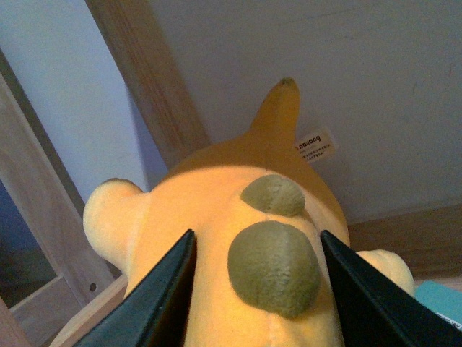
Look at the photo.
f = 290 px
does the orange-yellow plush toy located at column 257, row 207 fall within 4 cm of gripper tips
Yes.
